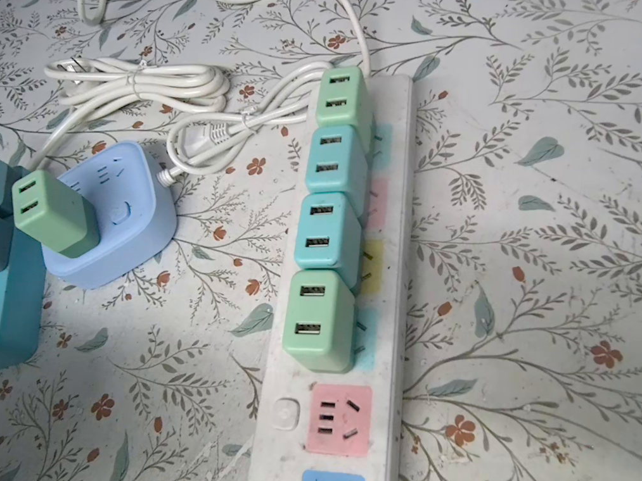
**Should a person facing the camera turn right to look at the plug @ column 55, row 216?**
yes

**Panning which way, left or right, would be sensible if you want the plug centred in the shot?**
left

